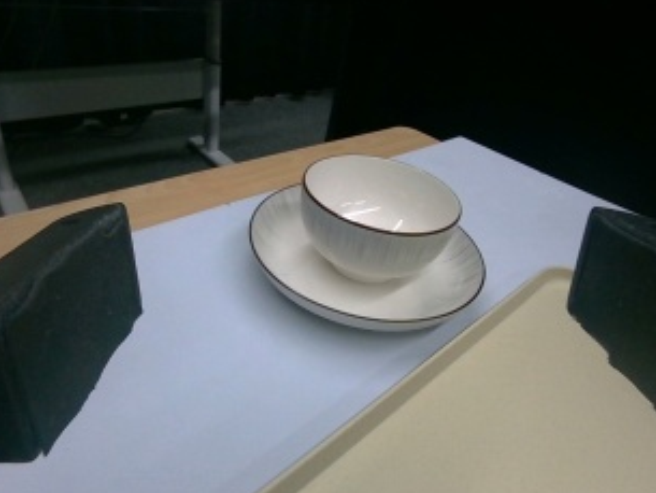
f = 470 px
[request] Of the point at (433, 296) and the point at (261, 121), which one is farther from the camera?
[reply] the point at (261, 121)
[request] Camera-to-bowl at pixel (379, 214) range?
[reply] 15.4 inches
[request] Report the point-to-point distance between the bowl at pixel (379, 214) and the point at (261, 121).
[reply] 82.3 inches
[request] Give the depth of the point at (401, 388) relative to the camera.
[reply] 10.6 inches
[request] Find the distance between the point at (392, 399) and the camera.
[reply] 10.4 inches
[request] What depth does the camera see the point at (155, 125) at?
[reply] 84.3 inches
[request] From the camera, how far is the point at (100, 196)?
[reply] 17.4 inches
